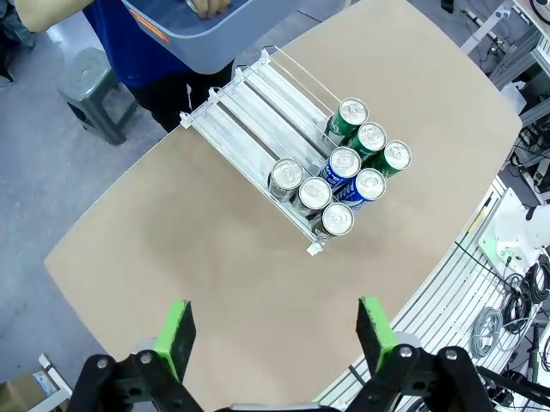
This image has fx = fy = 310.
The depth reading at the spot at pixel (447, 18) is 1.845 metres.
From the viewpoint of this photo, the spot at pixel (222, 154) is 0.603 metres away.
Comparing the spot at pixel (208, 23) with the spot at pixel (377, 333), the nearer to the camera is the spot at pixel (377, 333).
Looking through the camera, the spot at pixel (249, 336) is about 0.554 metres away.
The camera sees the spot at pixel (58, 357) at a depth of 1.235 metres.
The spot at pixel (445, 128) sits 0.663 metres from the camera.
